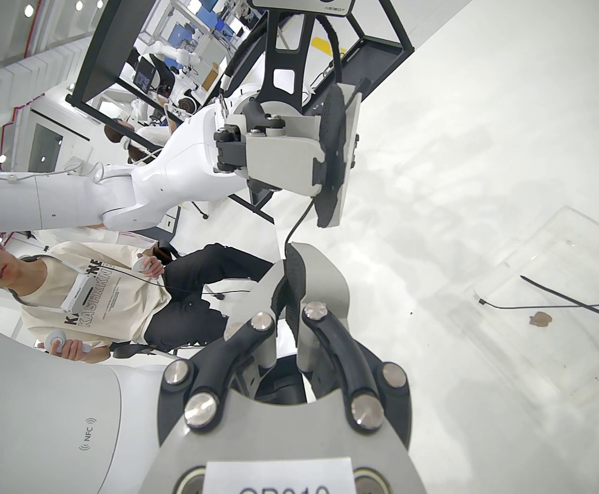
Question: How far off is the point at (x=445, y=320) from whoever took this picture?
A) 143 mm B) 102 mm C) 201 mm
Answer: C

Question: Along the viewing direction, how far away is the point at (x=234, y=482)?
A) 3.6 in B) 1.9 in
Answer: B

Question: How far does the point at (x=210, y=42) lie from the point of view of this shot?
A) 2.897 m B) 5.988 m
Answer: A

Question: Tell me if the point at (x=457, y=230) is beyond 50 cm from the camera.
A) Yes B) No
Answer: B

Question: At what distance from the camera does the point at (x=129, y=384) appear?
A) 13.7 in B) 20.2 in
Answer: A

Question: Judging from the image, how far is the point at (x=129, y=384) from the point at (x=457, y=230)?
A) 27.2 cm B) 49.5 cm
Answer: B

